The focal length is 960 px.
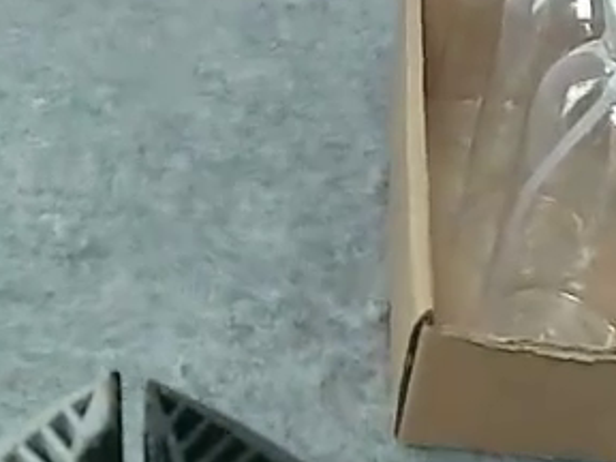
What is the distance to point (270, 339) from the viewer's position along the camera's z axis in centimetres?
29.1

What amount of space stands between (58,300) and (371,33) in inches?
7.23

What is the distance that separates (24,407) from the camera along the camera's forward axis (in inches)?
10.65

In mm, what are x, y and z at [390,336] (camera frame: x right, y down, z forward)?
(25, 32, 295)

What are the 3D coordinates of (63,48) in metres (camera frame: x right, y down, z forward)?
(-0.103, -0.077, 0.398)

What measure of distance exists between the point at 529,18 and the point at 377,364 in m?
0.11

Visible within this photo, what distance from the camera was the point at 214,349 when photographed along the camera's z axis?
288 mm

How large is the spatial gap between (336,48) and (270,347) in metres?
0.16

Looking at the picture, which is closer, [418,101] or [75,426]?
[75,426]

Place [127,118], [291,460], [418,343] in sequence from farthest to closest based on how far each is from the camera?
[127,118] > [418,343] > [291,460]

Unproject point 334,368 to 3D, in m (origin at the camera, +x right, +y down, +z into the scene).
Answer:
(0.008, 0.041, 0.285)

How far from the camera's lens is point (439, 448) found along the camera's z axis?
0.27 metres

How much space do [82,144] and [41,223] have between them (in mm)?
43

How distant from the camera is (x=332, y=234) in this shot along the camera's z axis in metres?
0.33

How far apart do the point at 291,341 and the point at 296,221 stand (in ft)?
0.18

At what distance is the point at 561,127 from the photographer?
235mm

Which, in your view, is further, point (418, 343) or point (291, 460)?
point (418, 343)

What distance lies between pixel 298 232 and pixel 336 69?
93mm

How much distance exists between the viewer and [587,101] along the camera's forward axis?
0.23m

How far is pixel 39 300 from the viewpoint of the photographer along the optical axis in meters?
0.30

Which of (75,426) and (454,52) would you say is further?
(454,52)

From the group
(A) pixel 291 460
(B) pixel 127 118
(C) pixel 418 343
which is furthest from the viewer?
(B) pixel 127 118

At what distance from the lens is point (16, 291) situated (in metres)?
0.30
